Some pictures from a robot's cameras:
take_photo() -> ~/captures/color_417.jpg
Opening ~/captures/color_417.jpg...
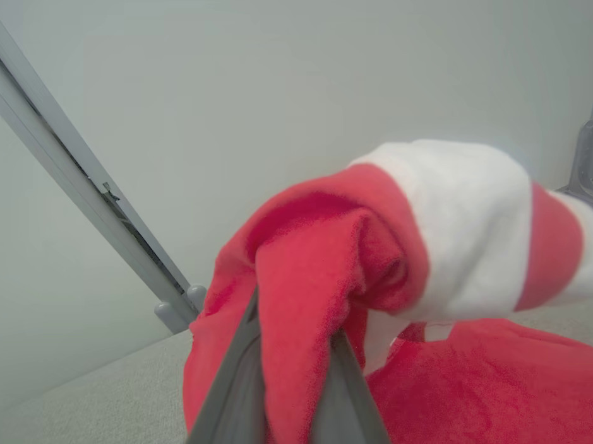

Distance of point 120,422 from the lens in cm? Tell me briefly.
28.1 cm or so.

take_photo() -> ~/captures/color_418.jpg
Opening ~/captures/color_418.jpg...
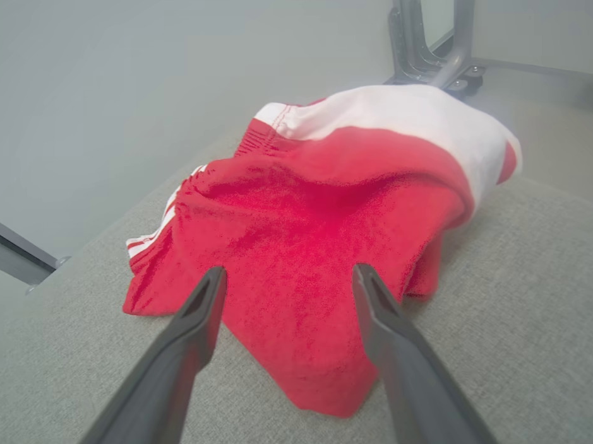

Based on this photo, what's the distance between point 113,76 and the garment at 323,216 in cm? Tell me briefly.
They're about 49.3 cm apart.

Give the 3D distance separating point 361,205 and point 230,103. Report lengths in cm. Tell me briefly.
Somewhere around 52.5 cm.

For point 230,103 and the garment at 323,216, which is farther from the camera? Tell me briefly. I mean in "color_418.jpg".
That would be point 230,103.

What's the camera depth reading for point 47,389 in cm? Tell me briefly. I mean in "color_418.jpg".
20.9 cm from the camera.

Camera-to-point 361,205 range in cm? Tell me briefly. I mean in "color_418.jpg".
It's 14.5 cm away.

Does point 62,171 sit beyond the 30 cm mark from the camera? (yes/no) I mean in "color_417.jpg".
yes

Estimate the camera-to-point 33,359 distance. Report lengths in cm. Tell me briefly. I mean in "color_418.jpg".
Depth: 23.7 cm.

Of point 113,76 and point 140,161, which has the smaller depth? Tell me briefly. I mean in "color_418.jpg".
Point 113,76 is nearer the lens.

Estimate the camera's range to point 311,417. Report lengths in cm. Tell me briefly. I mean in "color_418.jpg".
Maybe 14.2 cm.

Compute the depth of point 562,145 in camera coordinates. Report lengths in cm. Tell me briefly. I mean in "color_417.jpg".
Depth: 64.8 cm.

